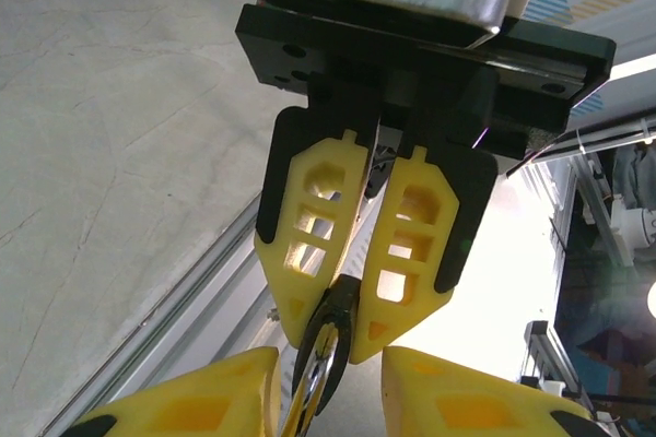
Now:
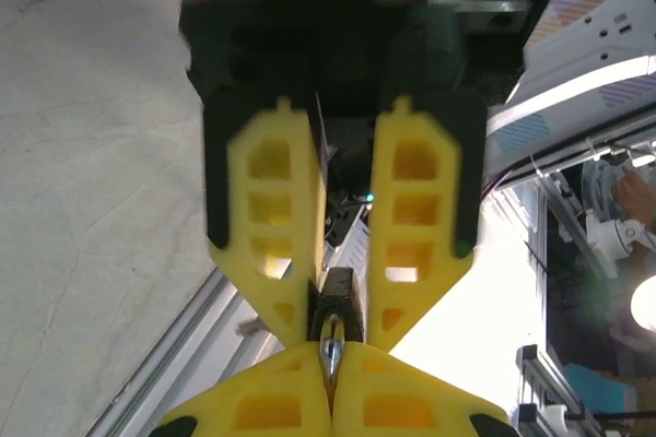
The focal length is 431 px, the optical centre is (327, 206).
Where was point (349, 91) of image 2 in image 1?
moved
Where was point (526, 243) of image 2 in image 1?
[551, 219]
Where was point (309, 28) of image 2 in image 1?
moved
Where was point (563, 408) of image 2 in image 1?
[562, 384]
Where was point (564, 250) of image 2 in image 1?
[583, 232]
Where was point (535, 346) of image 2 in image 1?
[545, 323]
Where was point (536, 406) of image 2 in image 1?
[537, 380]
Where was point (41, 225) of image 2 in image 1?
[80, 136]
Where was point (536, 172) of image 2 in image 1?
[579, 148]
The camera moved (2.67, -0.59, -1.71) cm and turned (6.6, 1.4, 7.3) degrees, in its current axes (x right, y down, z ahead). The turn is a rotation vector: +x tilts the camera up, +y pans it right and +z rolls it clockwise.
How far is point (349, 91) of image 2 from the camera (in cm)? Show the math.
Same point in image 1: it moved, so can't triangulate
Depth by eye: about 12.3 cm
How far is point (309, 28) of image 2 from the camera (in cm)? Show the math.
Same point in image 1: it moved, so can't triangulate
Depth by eye: about 10.3 cm
